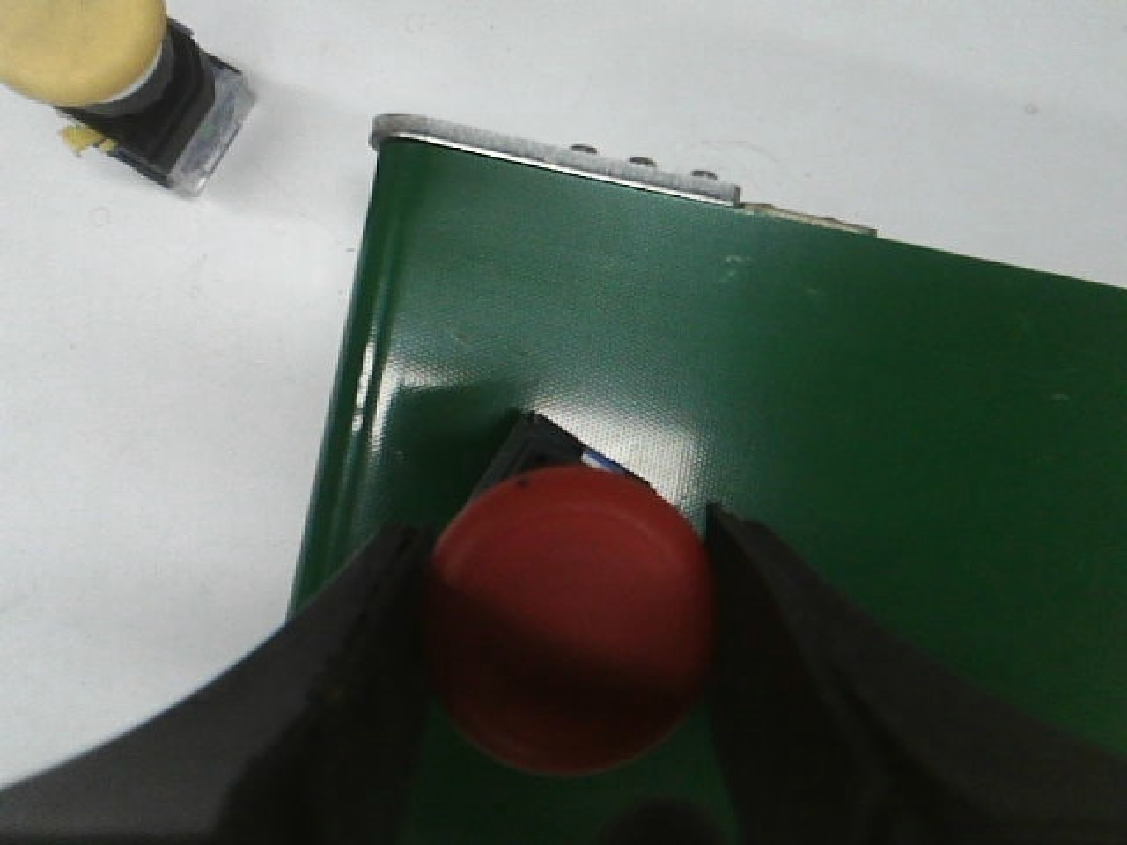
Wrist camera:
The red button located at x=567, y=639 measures four centimetres across.
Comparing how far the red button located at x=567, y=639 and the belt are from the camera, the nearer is the red button.
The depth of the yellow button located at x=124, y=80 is eighteen centimetres.
